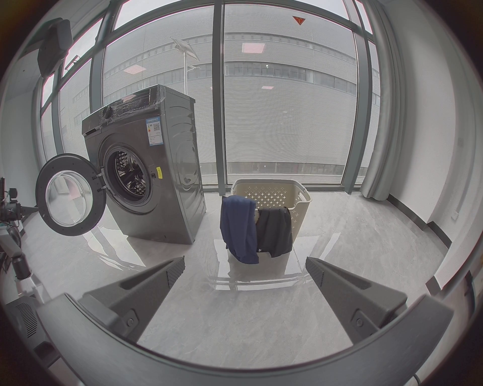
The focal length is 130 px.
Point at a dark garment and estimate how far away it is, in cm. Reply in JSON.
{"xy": [274, 224], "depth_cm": 55.8}
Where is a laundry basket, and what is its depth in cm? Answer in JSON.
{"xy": [270, 193], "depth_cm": 79.7}
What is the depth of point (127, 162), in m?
0.773
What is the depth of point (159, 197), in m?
0.574
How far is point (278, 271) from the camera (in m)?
0.604
